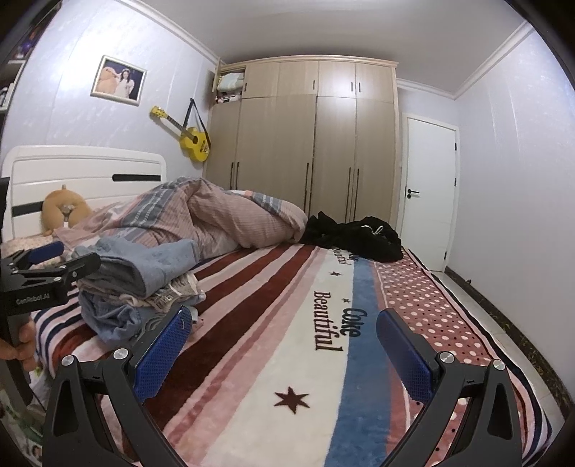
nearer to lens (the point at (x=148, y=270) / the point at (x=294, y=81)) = the point at (x=148, y=270)
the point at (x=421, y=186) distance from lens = 2.3 m
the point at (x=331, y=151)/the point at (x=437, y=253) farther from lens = the point at (x=437, y=253)
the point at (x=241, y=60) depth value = 2.1 m
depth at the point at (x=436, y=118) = 2.0 m
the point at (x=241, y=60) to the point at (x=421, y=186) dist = 2.9 m
